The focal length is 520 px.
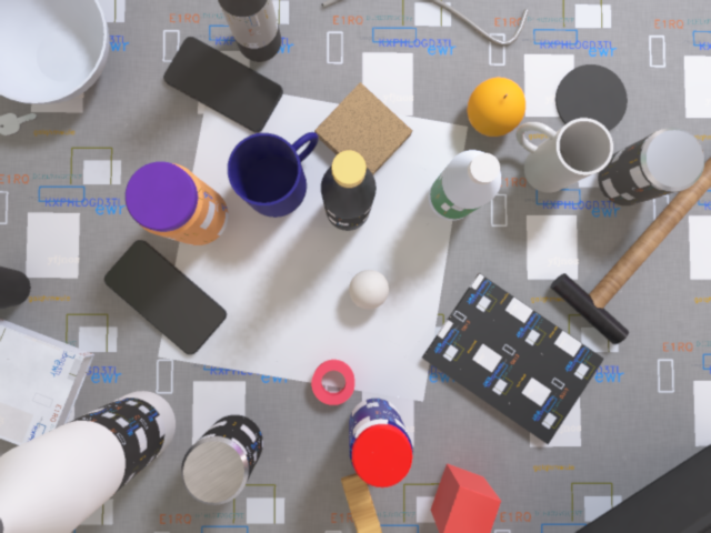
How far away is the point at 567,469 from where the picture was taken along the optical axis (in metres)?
0.682

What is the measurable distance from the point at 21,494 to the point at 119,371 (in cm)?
28.2

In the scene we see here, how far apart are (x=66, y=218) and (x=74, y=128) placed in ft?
0.396

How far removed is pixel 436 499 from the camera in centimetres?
66.8

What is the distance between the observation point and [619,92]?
0.703 m

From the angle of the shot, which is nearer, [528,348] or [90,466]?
[90,466]

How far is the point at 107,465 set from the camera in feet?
1.588

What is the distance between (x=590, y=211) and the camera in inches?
27.50

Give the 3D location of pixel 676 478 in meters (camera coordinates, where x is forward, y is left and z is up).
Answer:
(0.639, -0.395, -0.261)

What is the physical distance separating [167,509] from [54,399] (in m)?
0.199

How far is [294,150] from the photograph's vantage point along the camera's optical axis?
1.963ft

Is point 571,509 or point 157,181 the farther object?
point 571,509

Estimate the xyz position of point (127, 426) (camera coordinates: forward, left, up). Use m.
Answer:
(0.552, 0.243, -0.171)

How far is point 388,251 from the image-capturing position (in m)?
0.691

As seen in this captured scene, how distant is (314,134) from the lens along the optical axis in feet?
2.051

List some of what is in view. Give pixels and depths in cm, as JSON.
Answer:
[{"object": "box", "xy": [464, 503], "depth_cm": 59.8}, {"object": "bottle", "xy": [348, 191], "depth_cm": 49.6}, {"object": "can", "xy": [222, 460], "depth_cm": 56.6}, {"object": "phone", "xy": [223, 84], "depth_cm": 68.9}]

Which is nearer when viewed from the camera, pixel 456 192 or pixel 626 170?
pixel 456 192

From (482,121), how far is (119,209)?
0.485 metres
